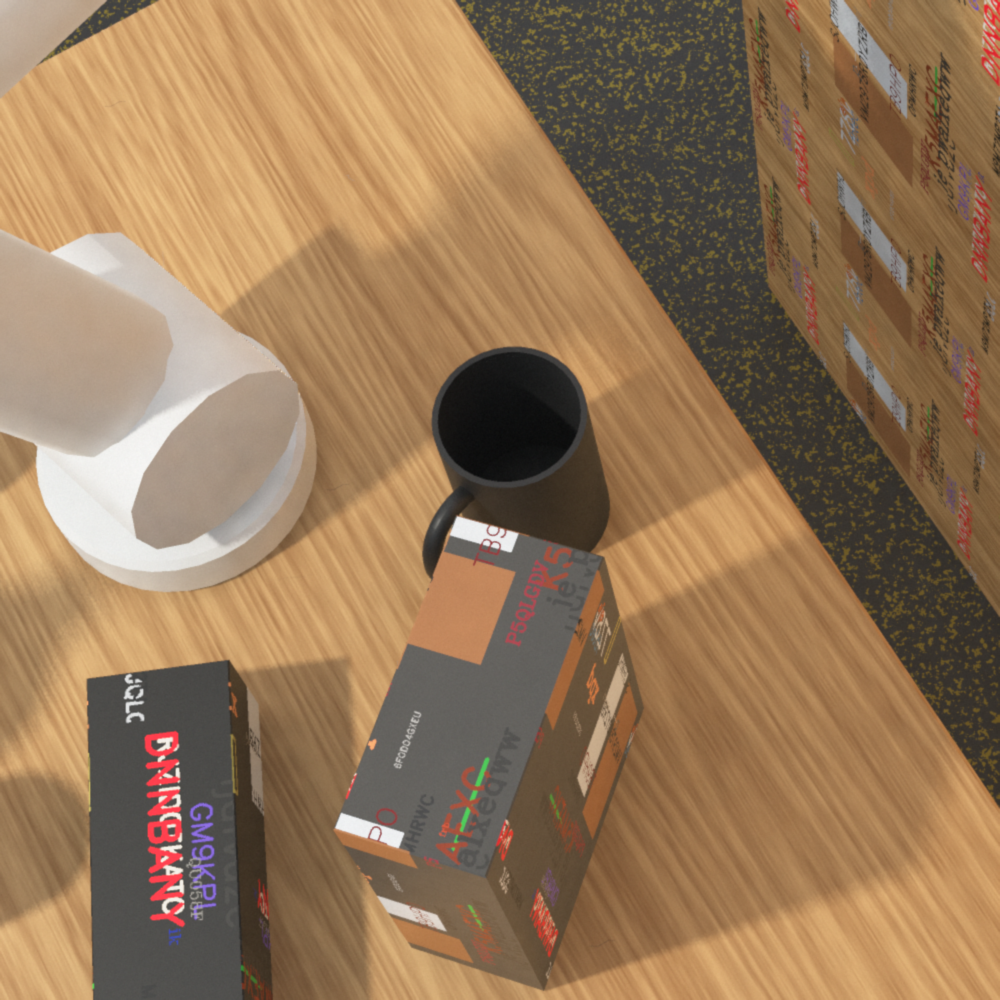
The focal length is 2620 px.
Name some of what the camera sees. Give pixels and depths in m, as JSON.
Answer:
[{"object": "box", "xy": [496, 752], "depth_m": 1.083}]

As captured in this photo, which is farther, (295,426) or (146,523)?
(295,426)

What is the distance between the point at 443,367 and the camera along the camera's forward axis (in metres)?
1.38

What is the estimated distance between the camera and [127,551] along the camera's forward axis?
4.333 ft

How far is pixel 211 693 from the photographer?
4.101 feet

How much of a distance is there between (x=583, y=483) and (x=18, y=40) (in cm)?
37.5

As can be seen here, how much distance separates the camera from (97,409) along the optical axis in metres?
1.19

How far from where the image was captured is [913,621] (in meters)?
2.06

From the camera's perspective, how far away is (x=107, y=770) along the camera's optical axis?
1.24 meters

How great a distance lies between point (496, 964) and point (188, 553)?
0.26 meters

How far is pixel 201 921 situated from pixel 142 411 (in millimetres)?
237

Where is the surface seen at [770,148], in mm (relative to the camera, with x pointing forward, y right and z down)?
(1960, 202, -263)

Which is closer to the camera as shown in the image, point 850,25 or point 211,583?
point 211,583

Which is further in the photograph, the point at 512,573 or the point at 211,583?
the point at 211,583

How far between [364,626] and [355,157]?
0.28 metres

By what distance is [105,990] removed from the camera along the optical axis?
1.20 m

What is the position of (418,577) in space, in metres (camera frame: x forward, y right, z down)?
(1.331, -0.041, 0.039)

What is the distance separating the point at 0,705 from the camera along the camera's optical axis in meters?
1.33
